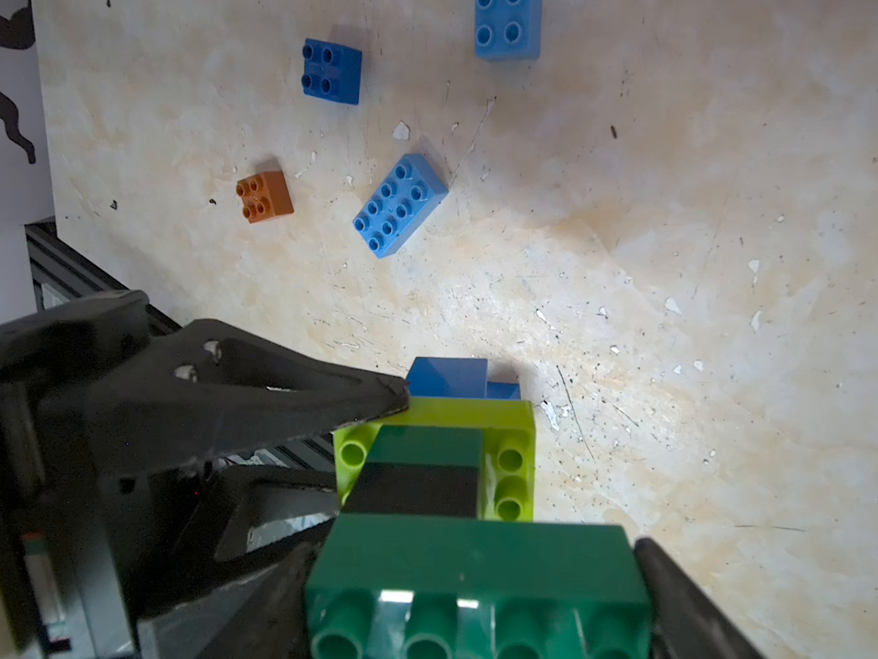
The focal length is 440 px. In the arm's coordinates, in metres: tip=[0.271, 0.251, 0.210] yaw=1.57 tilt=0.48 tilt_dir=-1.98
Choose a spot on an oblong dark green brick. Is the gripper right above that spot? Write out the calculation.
Oblong dark green brick: at (477, 619)
Where the gripper would land: (474, 568)
Gap right in the picture ≈ 0.006 m
Gap up in the picture ≈ 0.002 m
Picture right, in the arm's axes = (cos(yaw), sin(yaw)) = (cos(1.57), sin(1.57)) = (0.001, 1.000)
Picture up, in the arm's axes = (-sin(yaw), cos(yaw)) = (-1.000, 0.001)
Move = gap right × picture right + gap up × picture up = 0.006 × (0.001, 1.000) + 0.002 × (-1.000, 0.001) = (-0.002, 0.006) m
Goal = tip + move = (0.271, 0.251) + (-0.002, 0.006) = (0.269, 0.257) m
Distance to move = √((-0.002)² + 0.006²) = 0.006 m
Lined up (within 0.02 m)? 0.006 < 0.02, so yes
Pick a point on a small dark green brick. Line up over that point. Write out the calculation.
Small dark green brick: at (429, 445)
Where the gripper would land: (474, 568)
Gap right in the picture ≈ -0.028 m
Gap up in the picture ≈ 0.006 m
Picture right, in the arm's axes = (cos(yaw), sin(yaw)) = (cos(1.57), sin(1.57)) = (0.001, 1.000)
Picture up, in the arm's axes = (-sin(yaw), cos(yaw)) = (-1.000, 0.001)
Move = gap right × picture right + gap up × picture up = -0.028 × (0.001, 1.000) + 0.006 × (-1.000, 0.001) = (-0.006, -0.028) m
Goal = tip + move = (0.271, 0.251) + (-0.006, -0.028) = (0.265, 0.223) m
Distance to move = √((-0.006)² + (-0.028)²) = 0.029 m
Lined up before the move (within 0.02 m)? 0.029 ≥ 0.02, so no
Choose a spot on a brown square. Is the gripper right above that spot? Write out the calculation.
Brown square: at (263, 196)
Where the gripper would land: (474, 568)
Gap right in the picture ≈ -0.263 m
Gap up in the picture ≈ 0.064 m
Picture right, in the arm's axes = (cos(yaw), sin(yaw)) = (cos(1.57), sin(1.57)) = (0.001, 1.000)
Picture up, in the arm's axes = (-sin(yaw), cos(yaw)) = (-1.000, 0.001)
Move = gap right × picture right + gap up × picture up = -0.263 × (0.001, 1.000) + 0.064 × (-1.000, 0.001) = (-0.064, -0.263) m
Goal = tip + move = (0.271, 0.251) + (-0.064, -0.263) = (0.207, -0.012) m
Distance to move = √((-0.064)² + (-0.263)²) = 0.271 m
Lined up (within 0.02 m)? 0.271 ≥ 0.02, so no
